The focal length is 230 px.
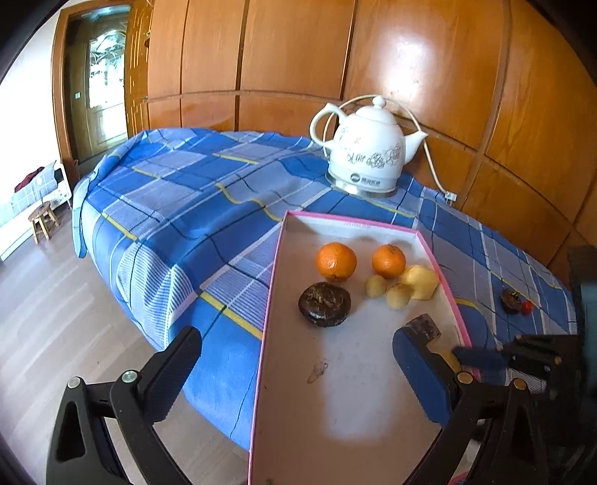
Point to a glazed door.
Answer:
(104, 93)

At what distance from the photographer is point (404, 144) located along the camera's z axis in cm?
36.9

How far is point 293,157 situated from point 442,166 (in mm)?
379

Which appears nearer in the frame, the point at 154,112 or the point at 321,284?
the point at 321,284

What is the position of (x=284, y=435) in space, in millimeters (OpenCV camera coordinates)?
(-9, 125, 128)

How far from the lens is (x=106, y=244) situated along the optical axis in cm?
27.1

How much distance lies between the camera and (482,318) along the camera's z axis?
0.660 ft

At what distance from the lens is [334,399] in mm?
153

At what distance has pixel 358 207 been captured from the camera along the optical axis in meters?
0.373

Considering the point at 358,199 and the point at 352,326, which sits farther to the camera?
the point at 358,199

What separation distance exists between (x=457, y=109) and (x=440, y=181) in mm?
203

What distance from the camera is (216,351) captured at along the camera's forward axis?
0.181 meters

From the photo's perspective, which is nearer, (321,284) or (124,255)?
(321,284)

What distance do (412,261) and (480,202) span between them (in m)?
0.397

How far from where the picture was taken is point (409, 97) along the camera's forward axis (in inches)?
15.98

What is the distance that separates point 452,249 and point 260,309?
0.326 metres

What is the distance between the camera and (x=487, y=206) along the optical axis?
0.437 meters

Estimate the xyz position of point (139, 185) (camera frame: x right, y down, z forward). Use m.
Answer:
(-0.335, -0.161, 0.387)
